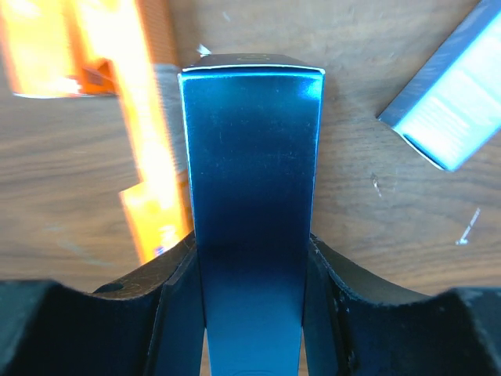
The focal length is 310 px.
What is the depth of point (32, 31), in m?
0.147
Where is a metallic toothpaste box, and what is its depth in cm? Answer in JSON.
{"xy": [446, 113], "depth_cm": 12.5}
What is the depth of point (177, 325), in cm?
8.2
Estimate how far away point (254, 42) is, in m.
0.163
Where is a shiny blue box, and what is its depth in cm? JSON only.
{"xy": [253, 106], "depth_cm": 8.5}
